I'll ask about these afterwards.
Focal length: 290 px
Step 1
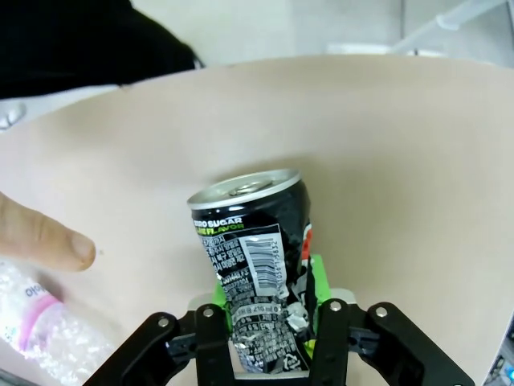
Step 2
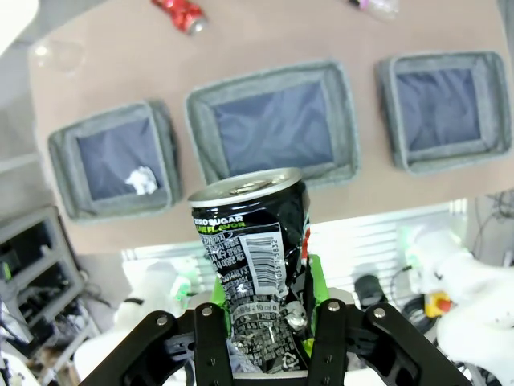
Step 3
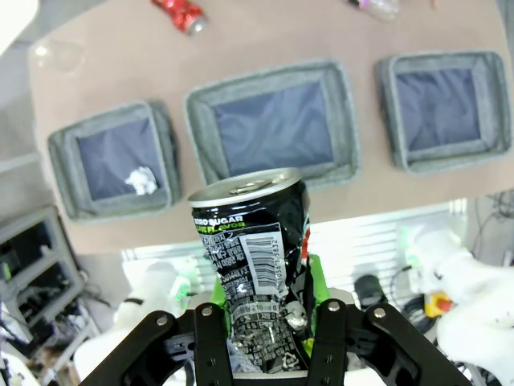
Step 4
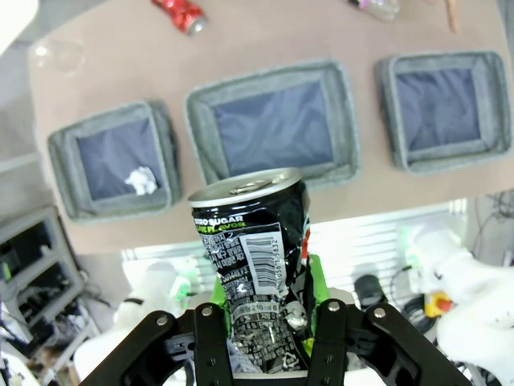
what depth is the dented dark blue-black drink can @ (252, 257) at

11.5 cm

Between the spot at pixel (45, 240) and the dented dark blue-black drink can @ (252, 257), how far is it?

194.4 cm

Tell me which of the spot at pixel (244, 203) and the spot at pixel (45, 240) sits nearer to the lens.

the spot at pixel (244, 203)

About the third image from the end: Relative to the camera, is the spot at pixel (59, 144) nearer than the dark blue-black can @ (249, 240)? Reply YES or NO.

NO

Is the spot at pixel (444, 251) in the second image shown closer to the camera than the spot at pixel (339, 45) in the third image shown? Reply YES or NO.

NO

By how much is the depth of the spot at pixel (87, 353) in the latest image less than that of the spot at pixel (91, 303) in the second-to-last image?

138.8 cm

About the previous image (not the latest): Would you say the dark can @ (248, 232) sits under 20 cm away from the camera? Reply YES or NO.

YES

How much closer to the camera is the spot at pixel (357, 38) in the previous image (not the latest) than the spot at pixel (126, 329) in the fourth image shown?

8.8 cm

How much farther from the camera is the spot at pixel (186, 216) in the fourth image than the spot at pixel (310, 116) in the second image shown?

9.4 cm

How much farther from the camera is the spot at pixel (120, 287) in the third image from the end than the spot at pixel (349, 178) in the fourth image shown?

128.6 cm

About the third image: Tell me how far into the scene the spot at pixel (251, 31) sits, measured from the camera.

50.9 cm

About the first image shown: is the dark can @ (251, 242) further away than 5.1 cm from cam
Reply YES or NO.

YES

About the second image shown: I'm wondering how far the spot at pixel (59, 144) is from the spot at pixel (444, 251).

96.4 cm

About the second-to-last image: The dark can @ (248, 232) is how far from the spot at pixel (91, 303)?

227.8 cm

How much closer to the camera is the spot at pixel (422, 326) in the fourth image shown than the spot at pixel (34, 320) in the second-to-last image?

41.9 cm

